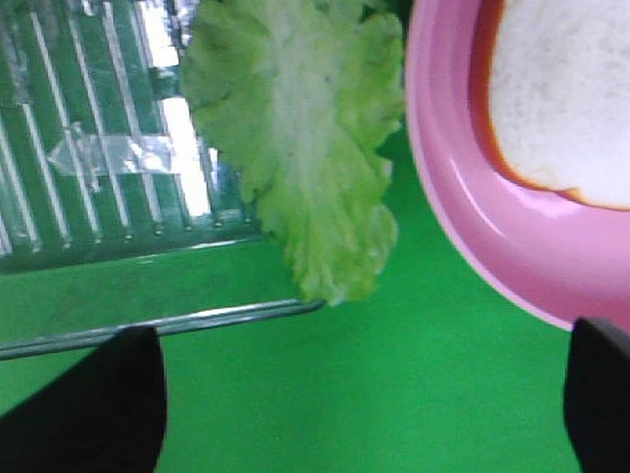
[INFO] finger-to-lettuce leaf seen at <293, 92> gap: 9 cm
